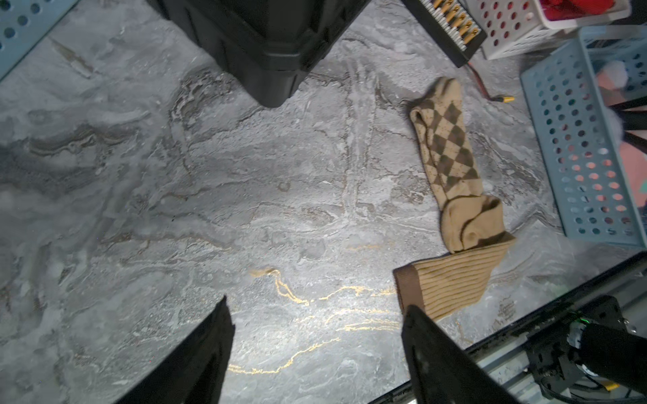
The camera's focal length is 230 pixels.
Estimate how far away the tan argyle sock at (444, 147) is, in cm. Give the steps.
Actual size ~ 14.5 cm
Edges: (432, 90), (456, 196)
Apparent size = sqrt((456 - 432)**2 + (196 - 90)**2) = 109 px
Distance = focal length * actual size / apparent size = 230 * 14.5 / 109 = 30.6 cm
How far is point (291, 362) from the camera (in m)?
0.247
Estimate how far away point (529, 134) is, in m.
0.374
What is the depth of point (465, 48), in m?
0.339
